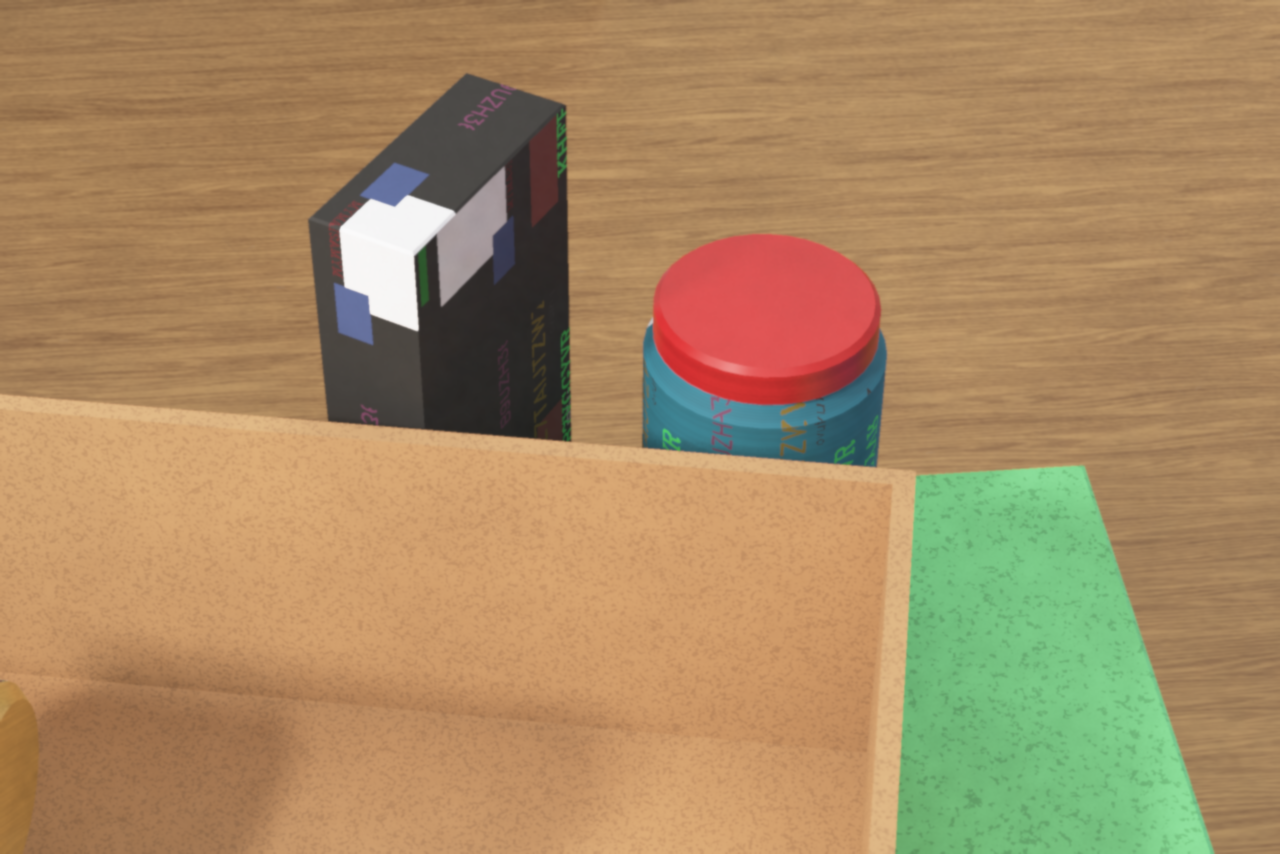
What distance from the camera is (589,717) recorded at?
82.0cm

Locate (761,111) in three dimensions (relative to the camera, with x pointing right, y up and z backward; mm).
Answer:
(104, 271, -2181)

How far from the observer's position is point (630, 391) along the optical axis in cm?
190.2

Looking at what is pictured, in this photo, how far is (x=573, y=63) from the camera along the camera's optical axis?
2.235 m

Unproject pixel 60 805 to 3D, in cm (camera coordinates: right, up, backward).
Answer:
(-18.2, -11.9, -79.7)

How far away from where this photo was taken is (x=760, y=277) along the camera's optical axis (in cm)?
80.7

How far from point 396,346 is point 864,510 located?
5.73 inches

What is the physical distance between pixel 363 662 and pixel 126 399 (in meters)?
1.119

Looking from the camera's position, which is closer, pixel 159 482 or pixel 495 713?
pixel 159 482

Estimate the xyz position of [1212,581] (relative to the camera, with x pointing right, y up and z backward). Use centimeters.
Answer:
(39.5, -10.7, -175.4)

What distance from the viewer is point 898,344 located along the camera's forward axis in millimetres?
1946

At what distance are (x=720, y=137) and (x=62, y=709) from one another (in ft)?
4.560

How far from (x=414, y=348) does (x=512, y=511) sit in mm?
59

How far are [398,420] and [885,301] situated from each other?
49.26 inches

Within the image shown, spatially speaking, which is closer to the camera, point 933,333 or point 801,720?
point 801,720

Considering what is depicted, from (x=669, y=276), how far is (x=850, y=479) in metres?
0.105

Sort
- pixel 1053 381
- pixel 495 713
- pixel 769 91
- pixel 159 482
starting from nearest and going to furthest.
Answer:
pixel 159 482 → pixel 495 713 → pixel 1053 381 → pixel 769 91

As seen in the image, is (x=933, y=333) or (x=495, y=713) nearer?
(x=495, y=713)

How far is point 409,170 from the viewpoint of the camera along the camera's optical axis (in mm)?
749

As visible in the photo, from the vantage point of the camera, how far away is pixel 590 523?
763 mm

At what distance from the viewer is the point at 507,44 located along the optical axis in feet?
7.407

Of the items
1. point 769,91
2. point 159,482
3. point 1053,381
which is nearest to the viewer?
point 159,482

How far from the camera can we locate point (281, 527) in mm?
780
